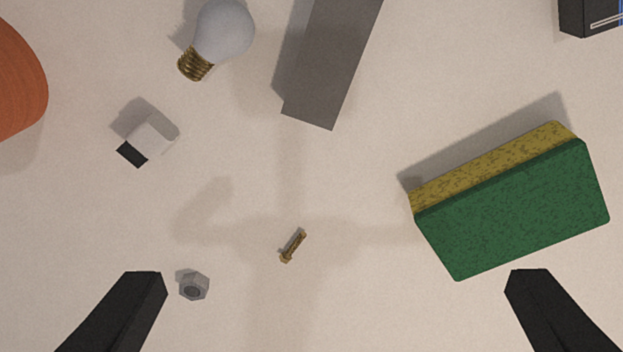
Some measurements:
Q: Estimate how far from the lens the bolt at column 292, row 248 is. Give it in cm. Roughly is fine. Just the number.
A: 25
Q: Looking from the camera, how much further away is the nut at column 193, row 291 than the bulb at column 217, row 37 in cm? Roughly is fine. Just the number.
A: 12
Q: Estimate the distance from the camera to the block at column 333, row 46. Give it in cm. Roughly is fine. Just the number.
A: 17
Q: How far into the scene is the sponge at column 510, row 202, counting from the camera in cm? Roughly is fine. Just the number.
A: 19
Q: So how far away from us is the plug at column 148, row 140 in this picture in cm? Roughly is fine. Just the number.
A: 20
Q: Please determine how far apart the bulb at column 217, row 37 and the sponge at column 510, row 202 are. Give it in cm. Roughly is fine. Just the number.
A: 17
Q: Checking: how far is point column 294, row 205 from my camera right now in cm? Roughly is fine. Just the number.
A: 24
Q: Depth-wise, point column 393, row 1 or point column 169, row 172: which comes first?
A: point column 393, row 1
